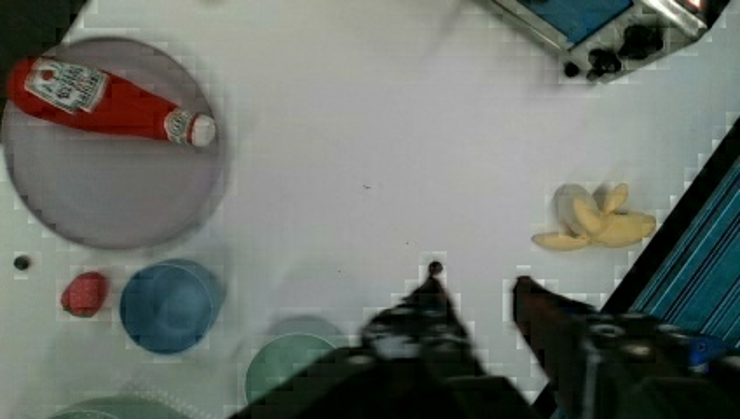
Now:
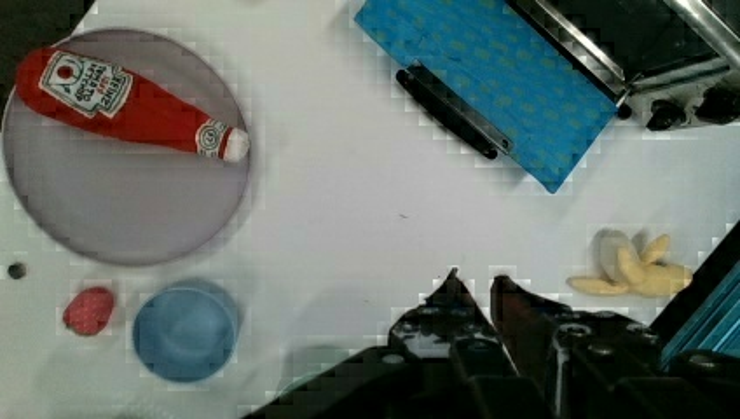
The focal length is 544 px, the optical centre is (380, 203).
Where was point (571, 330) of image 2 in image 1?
on the gripper
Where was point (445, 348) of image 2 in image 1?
on the gripper
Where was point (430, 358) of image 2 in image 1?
on the gripper
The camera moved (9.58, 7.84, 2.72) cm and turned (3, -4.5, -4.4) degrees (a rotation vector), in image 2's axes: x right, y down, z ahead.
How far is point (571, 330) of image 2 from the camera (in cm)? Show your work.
Same point in image 1: it moves with the camera, so can't triangulate
Depth ≈ 12.3 cm
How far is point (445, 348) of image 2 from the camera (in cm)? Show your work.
Same point in image 1: it moves with the camera, so can't triangulate
Depth ≈ 11.5 cm
